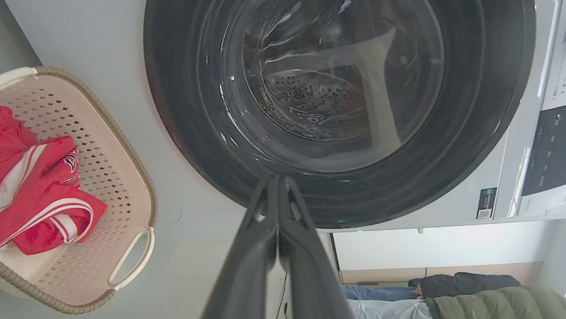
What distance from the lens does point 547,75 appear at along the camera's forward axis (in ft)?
1.096

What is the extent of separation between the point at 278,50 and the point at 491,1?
10.07 inches

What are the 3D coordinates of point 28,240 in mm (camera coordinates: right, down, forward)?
(-334, 106, 361)

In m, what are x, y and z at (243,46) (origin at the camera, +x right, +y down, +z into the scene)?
(-0.057, -0.163, 0.411)

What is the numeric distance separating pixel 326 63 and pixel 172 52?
211 mm

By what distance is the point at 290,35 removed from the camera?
402mm

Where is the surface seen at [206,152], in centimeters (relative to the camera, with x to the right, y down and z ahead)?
(-11.1, -0.9, 41.7)

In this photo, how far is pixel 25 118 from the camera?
36.0 cm

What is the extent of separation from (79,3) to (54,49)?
0.270 feet

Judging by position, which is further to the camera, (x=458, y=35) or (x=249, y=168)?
(x=249, y=168)

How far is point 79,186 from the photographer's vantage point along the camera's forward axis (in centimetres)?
42.5

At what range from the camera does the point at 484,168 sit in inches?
16.19

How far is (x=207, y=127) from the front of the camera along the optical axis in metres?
0.404

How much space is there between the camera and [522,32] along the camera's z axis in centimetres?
28.6

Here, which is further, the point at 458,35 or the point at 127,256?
the point at 127,256

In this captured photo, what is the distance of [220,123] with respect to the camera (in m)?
0.417

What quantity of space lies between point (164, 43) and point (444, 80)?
0.345 meters

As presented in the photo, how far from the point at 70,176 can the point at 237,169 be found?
234 mm

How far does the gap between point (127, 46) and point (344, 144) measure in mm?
342

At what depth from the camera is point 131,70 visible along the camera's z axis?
15.53 inches
